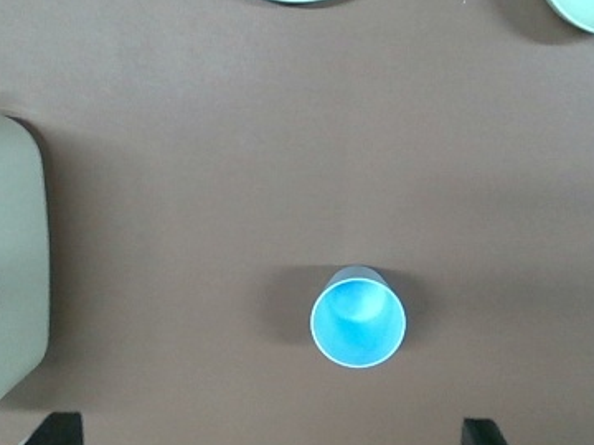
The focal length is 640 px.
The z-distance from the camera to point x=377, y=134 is 57.6 cm.
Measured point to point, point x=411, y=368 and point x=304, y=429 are 12.2 cm apart.
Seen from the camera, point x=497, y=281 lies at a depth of 59.5 cm.
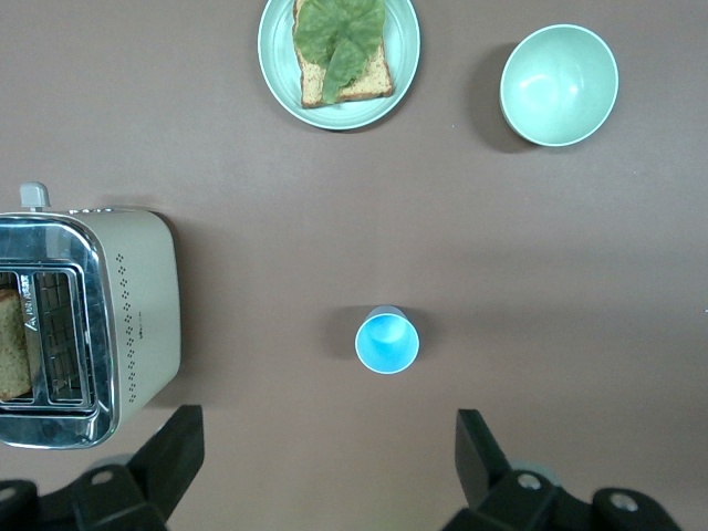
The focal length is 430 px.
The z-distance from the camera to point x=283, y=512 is 66.0 cm.
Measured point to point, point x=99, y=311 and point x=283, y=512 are 43.1 cm apart.
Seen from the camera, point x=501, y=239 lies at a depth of 57.9 cm.
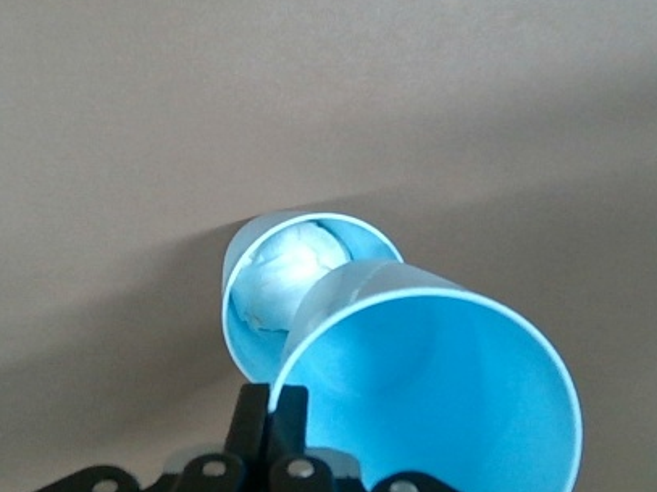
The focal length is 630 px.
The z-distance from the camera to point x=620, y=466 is 40.0 cm.
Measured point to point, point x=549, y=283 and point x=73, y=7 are 28.8 cm apart.
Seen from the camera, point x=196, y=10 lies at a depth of 28.4 cm.
